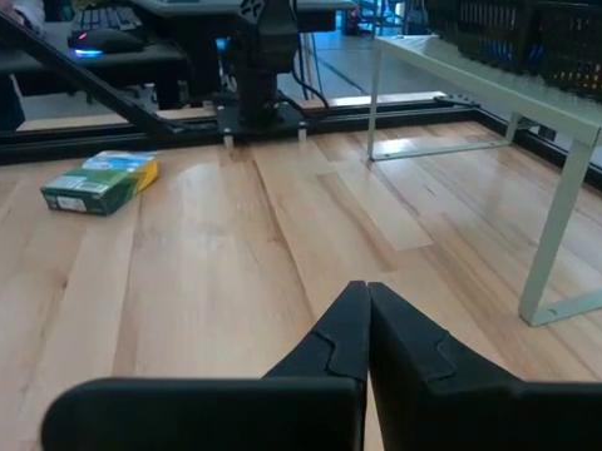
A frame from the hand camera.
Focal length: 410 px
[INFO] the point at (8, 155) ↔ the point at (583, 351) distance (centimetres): 65.8
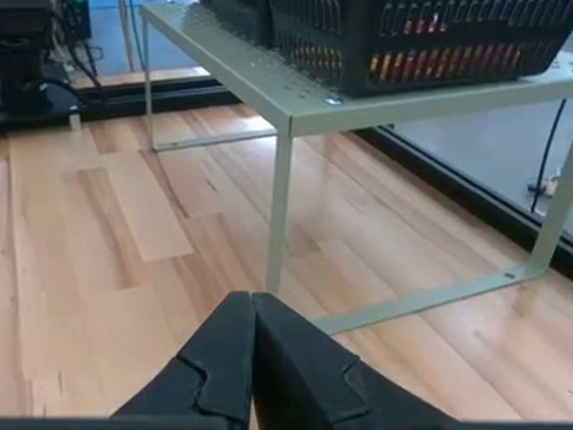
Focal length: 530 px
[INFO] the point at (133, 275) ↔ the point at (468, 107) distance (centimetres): 24.6
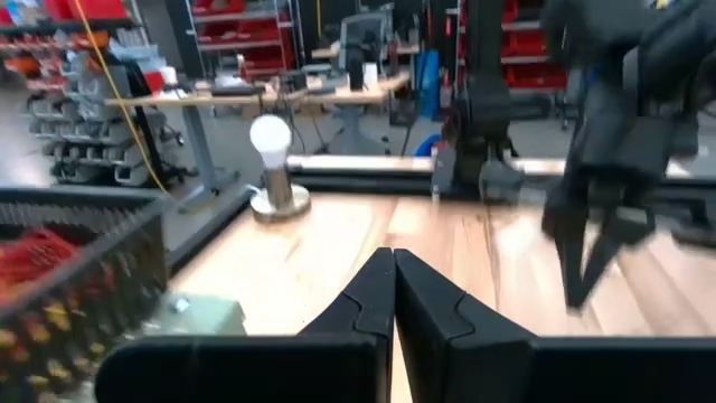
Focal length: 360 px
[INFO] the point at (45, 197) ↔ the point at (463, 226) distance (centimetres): 45.2
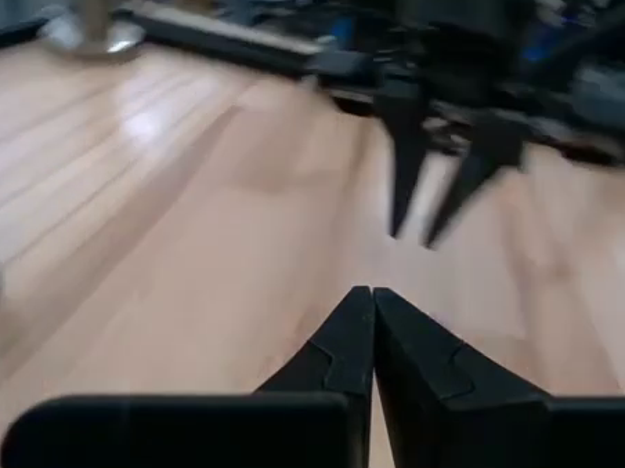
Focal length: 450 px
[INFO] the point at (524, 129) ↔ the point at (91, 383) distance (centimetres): 23.6
